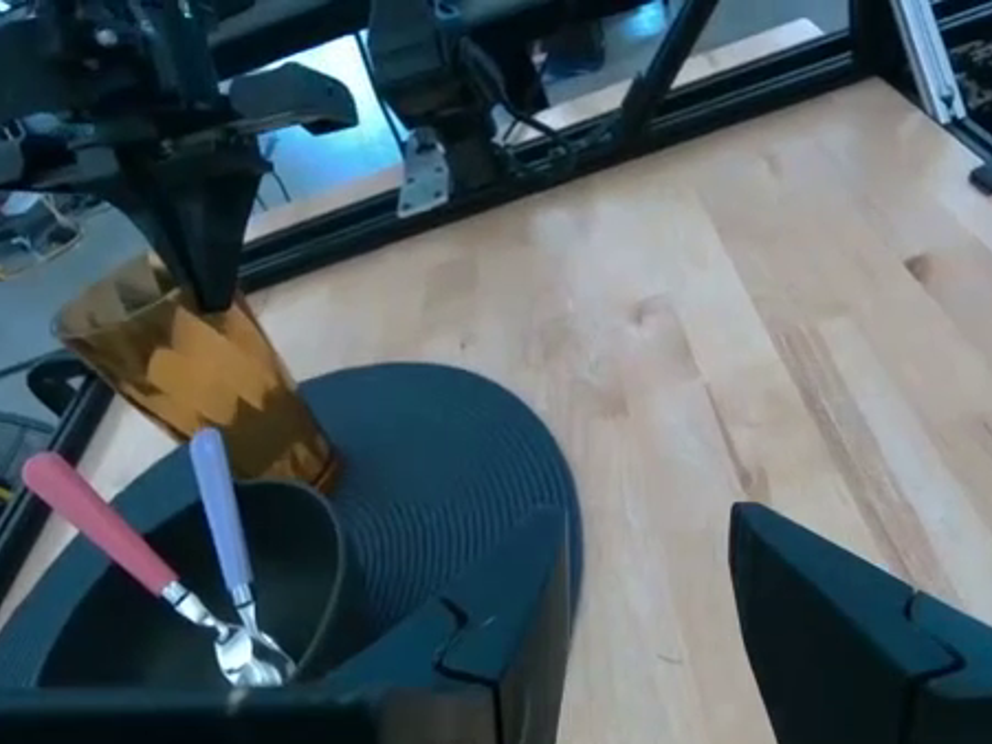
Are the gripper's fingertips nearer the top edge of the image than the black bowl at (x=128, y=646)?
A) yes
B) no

A

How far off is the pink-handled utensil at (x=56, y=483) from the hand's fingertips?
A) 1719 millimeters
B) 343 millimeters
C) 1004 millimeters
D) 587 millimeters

B

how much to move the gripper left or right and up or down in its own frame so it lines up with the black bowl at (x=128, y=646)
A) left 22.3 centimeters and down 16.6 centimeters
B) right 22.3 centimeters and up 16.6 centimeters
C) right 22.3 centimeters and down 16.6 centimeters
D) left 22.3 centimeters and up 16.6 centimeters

A

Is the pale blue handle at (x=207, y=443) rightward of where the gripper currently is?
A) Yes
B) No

B

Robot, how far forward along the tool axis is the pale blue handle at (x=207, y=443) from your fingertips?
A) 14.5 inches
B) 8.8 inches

B

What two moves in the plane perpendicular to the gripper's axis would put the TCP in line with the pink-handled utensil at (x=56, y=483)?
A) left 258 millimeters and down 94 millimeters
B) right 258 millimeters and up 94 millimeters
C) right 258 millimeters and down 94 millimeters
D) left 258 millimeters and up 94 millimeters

A

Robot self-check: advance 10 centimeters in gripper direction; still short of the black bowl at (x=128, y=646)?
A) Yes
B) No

A

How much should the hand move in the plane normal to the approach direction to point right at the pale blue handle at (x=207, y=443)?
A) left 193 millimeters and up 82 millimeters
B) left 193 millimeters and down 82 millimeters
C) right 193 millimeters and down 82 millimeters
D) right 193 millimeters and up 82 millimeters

B

